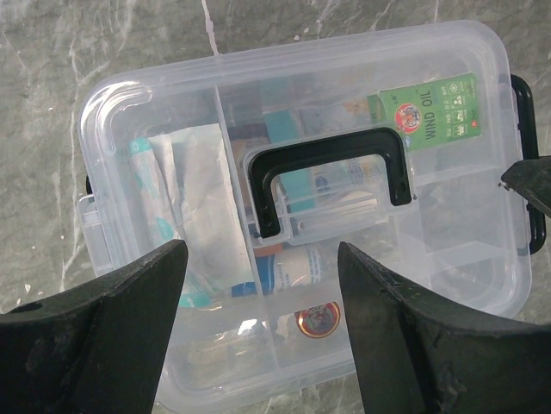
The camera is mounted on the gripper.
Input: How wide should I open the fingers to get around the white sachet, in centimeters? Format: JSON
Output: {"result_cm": 2.6}
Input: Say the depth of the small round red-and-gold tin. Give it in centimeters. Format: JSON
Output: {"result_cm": 19.1}
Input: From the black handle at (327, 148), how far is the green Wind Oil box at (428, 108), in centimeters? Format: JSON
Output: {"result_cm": 6.2}
